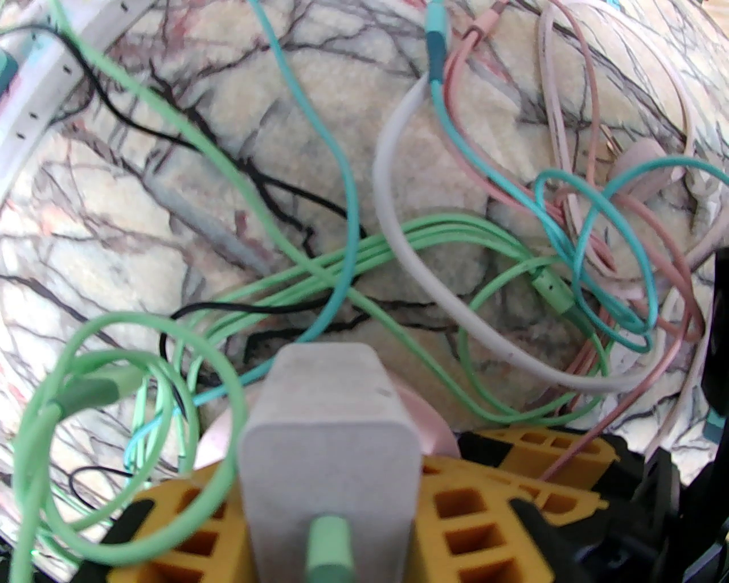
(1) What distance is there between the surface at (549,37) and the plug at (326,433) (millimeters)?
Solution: The actual distance between the surface at (549,37) and the plug at (326,433) is close to 196 mm.
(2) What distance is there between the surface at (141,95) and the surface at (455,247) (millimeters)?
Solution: The actual distance between the surface at (141,95) and the surface at (455,247) is close to 155 mm.
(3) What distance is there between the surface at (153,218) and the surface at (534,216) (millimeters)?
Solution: The actual distance between the surface at (153,218) and the surface at (534,216) is close to 160 mm.
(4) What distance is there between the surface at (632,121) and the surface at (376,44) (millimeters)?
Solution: The actual distance between the surface at (632,121) and the surface at (376,44) is close to 142 mm.
